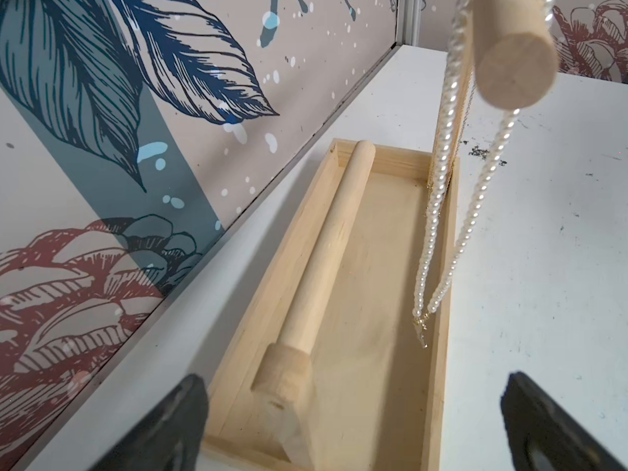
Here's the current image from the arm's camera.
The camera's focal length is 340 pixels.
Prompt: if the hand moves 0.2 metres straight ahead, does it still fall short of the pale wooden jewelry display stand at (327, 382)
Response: No.

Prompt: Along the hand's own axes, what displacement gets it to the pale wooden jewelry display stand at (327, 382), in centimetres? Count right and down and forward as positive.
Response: (-2.0, 14.8, 10.6)

